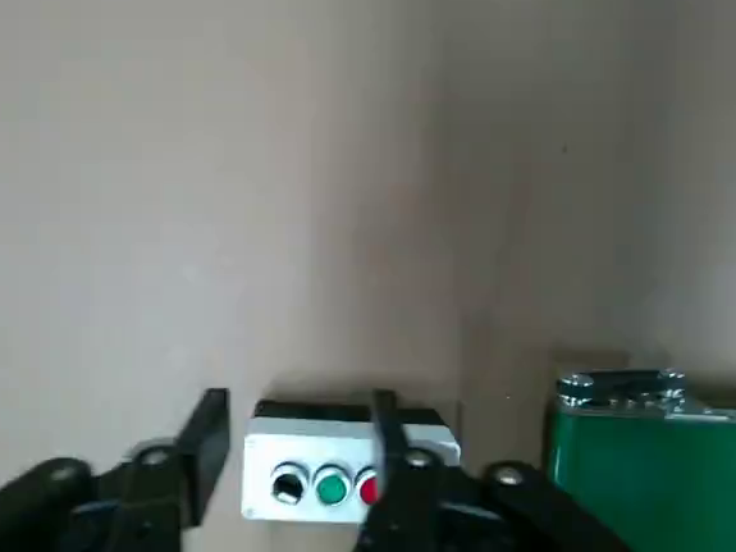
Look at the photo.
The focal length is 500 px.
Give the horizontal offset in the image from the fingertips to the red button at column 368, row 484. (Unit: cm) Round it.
right: 4
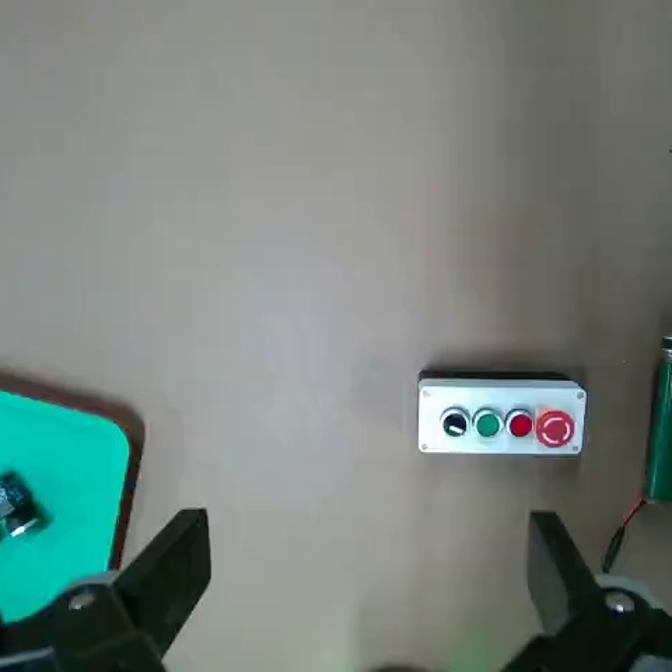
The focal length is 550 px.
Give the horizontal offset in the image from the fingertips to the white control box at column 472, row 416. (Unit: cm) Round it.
right: 7
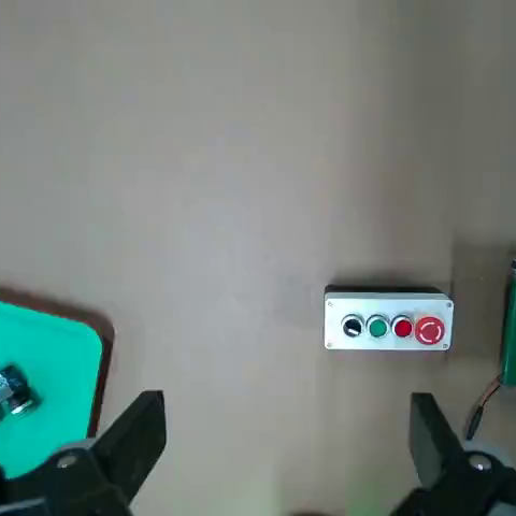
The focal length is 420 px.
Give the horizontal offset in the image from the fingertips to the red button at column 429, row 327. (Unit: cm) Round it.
right: 15
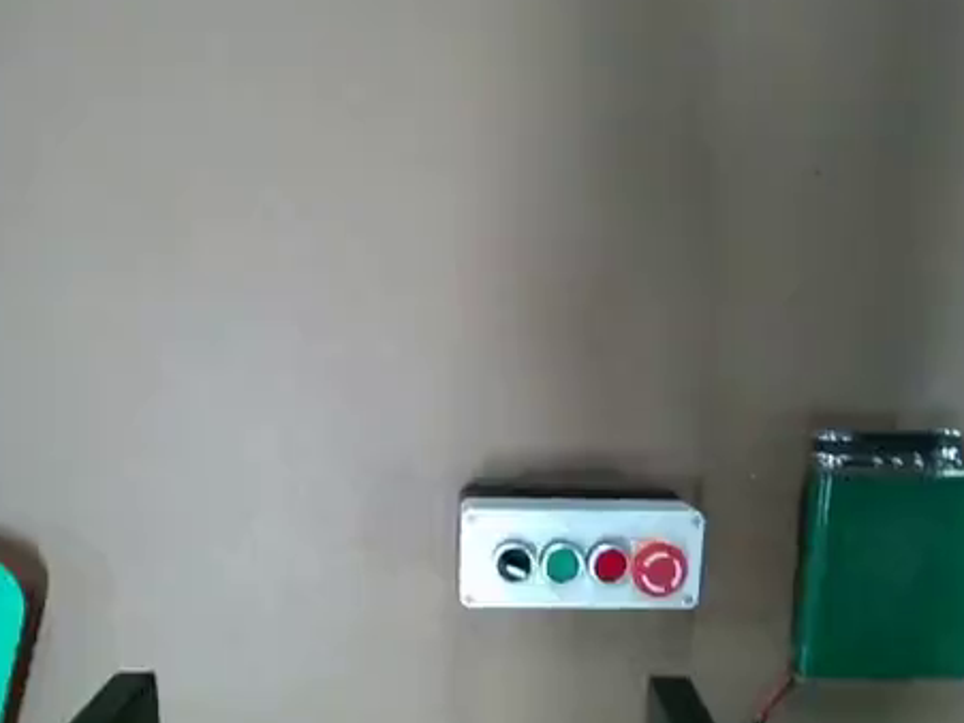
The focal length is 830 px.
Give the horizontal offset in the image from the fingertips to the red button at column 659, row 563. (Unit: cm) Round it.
right: 14
